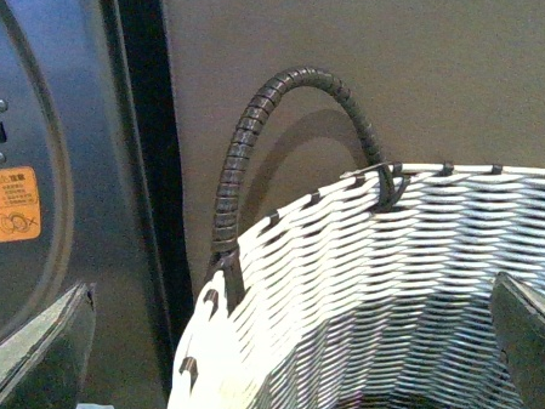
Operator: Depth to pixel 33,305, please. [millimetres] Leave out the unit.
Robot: 378
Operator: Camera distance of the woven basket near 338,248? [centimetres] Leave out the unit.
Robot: 33.2
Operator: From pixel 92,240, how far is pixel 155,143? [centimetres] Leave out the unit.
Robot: 8.5
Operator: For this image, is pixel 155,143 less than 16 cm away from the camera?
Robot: No.
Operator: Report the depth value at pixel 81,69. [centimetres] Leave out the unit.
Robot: 27.4
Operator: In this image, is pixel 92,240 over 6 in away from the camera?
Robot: Yes.
